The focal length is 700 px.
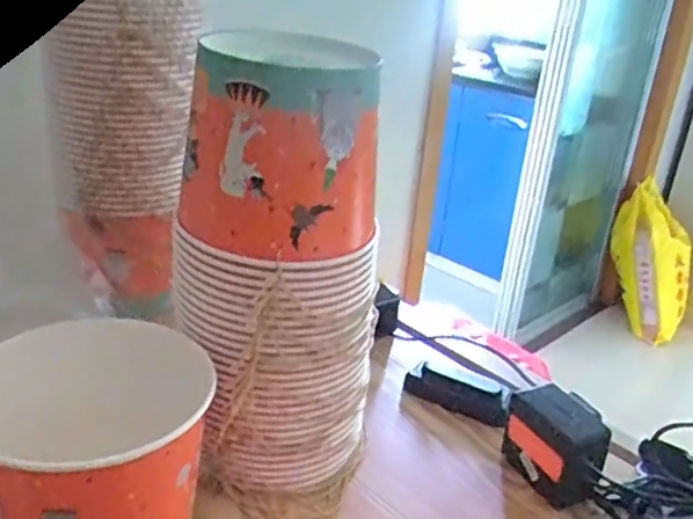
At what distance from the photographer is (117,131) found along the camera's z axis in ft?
2.309

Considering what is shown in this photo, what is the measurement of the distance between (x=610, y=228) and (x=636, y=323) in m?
0.371

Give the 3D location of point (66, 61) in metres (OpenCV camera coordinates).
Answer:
(-0.268, -0.189, 0.669)

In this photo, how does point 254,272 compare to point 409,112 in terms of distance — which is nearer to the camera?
point 254,272

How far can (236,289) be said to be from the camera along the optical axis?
19.68 inches

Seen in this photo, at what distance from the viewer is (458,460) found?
0.625 m

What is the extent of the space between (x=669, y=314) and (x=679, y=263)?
212mm

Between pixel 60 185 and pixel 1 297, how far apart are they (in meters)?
0.146

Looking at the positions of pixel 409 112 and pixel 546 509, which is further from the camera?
pixel 409 112

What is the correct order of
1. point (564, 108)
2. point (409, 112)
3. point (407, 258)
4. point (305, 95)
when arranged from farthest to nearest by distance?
point (564, 108), point (407, 258), point (409, 112), point (305, 95)

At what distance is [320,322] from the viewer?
514mm

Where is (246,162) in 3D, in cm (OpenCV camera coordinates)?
(-6.8, -6.5, 47.1)

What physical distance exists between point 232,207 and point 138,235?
294 mm

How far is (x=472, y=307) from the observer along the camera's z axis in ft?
9.077

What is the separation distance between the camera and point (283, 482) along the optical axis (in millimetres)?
569

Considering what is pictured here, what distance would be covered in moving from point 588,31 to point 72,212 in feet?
6.604

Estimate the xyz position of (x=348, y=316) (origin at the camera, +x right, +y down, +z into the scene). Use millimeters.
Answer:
(1, 44, 535)

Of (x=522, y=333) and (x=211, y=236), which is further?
(x=522, y=333)

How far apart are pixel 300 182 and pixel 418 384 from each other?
31.7 centimetres

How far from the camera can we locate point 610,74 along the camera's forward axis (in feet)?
8.474

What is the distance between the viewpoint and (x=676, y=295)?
2.515 m

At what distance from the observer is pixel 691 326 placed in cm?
255.7

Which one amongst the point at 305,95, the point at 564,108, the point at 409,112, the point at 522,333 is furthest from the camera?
the point at 522,333
